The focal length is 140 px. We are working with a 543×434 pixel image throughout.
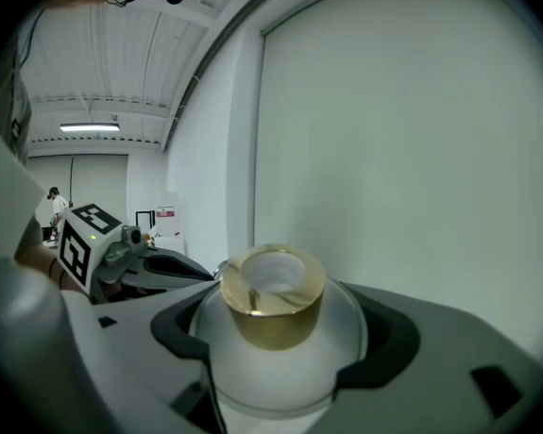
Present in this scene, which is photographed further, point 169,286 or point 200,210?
point 200,210

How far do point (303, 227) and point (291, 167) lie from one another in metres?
0.246

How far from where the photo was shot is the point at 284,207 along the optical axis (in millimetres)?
588

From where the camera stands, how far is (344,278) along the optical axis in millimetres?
421

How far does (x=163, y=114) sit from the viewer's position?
1.701 metres

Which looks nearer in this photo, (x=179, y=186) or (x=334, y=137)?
(x=334, y=137)

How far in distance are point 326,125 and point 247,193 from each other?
1.526ft

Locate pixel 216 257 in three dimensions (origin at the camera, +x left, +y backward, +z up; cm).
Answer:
(31.0, -76.9, -22.7)

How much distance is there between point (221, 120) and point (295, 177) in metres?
0.521

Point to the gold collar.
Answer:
[274, 308]

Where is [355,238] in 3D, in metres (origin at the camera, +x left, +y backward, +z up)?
(-0.256, -0.395, -0.066)

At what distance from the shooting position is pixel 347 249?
16.24 inches

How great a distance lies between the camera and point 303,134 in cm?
49.8

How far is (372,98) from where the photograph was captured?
1.001ft

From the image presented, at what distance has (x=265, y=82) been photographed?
626 millimetres

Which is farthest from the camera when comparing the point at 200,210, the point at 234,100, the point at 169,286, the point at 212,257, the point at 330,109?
the point at 200,210

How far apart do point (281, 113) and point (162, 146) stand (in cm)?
379.8

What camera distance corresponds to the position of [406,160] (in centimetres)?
27.5
